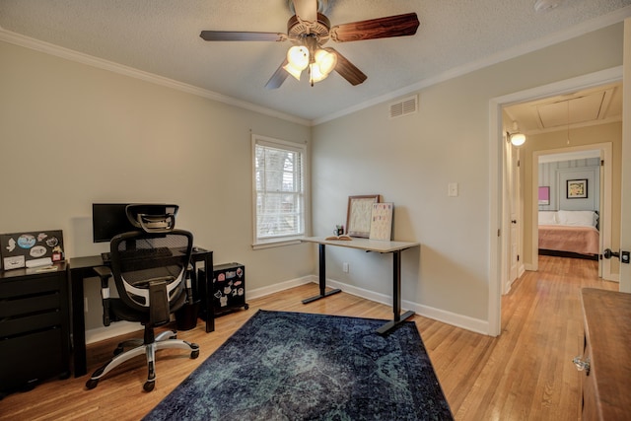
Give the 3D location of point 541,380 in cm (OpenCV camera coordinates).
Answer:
(156, 117, 185)

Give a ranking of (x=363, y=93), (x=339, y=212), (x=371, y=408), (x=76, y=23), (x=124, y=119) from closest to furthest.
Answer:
(x=371, y=408)
(x=76, y=23)
(x=124, y=119)
(x=363, y=93)
(x=339, y=212)

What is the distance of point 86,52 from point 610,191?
21.7 feet

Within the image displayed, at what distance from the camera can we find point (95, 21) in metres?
1.90

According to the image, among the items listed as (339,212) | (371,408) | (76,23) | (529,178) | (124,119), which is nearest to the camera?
(371,408)

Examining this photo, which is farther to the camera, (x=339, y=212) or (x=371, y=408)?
(x=339, y=212)

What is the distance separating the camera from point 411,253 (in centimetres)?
305

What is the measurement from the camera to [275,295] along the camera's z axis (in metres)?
3.59

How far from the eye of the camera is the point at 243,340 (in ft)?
7.94

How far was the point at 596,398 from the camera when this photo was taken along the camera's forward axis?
57 cm

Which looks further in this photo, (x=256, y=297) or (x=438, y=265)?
(x=256, y=297)

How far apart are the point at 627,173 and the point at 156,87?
12.1 feet

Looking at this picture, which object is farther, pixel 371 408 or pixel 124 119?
pixel 124 119

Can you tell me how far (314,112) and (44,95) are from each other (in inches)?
109

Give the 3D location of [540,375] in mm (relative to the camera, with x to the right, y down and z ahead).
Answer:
(1593, 1164, 1902)

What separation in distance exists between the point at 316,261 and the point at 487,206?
8.23 ft

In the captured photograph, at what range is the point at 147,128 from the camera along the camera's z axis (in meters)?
2.70

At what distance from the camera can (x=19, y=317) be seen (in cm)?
176

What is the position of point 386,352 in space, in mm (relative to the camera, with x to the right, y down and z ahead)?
(584, 1160, 2197)

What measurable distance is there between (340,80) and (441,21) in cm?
110

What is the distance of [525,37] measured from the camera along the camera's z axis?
2.12 meters

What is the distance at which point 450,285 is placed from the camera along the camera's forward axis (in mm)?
2744

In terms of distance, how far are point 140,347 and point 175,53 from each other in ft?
7.82
